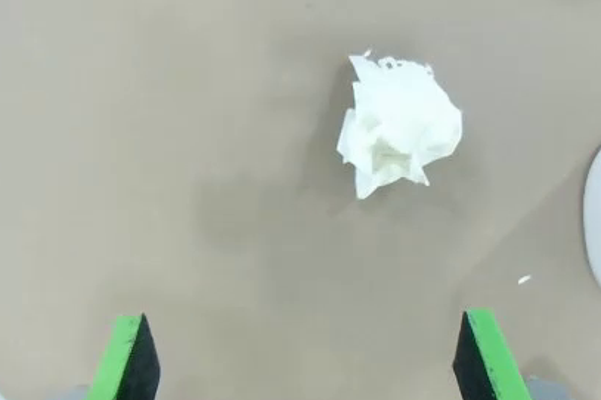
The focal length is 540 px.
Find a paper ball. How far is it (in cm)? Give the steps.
Location: (399, 121)
Endpoints: (394, 182), (410, 61)
Apparent span = √((410 − 394)² + (182 − 61)²) = 122 px
Real span ≈ 7.3 cm
Depth = focal length × real span ÷ apparent span = 540 × 7.3 ÷ 122 = 32.3 cm
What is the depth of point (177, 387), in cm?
35.0
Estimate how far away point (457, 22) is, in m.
0.31
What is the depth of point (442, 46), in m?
0.32
